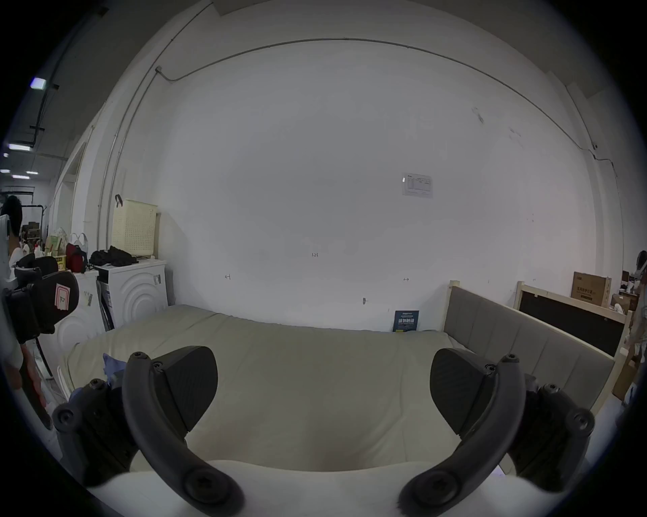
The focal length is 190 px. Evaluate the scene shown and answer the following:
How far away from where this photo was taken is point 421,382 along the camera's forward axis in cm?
60.2

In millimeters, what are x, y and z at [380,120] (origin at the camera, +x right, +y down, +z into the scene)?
(418, -1021, 1136)

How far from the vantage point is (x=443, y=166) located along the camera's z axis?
1.108 m

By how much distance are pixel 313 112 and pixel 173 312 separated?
1.799 m

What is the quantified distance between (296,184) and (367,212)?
511 mm

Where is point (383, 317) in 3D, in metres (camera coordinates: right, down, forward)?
(0.407, 0.400, 1.213)

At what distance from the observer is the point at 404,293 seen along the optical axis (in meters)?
1.195

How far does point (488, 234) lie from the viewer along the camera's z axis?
1.094 m

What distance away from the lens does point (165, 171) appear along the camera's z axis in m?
1.320

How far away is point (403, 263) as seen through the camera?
3.891ft

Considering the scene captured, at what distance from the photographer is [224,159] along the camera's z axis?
125.2cm

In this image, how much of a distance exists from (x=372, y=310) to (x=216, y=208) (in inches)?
53.35

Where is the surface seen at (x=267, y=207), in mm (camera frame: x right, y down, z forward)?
(-387, -348, 1243)

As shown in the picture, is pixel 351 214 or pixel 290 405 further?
pixel 351 214

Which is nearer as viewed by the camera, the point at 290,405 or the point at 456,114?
the point at 290,405

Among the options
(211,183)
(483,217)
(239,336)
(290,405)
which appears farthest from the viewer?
(211,183)

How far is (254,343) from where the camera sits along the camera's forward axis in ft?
2.933

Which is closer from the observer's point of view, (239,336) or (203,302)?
(239,336)

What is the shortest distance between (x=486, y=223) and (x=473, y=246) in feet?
0.752

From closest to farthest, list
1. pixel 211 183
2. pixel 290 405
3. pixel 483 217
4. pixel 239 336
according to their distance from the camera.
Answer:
pixel 290 405 → pixel 239 336 → pixel 483 217 → pixel 211 183

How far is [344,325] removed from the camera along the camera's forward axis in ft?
4.052

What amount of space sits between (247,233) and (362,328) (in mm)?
1024

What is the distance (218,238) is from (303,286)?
732mm
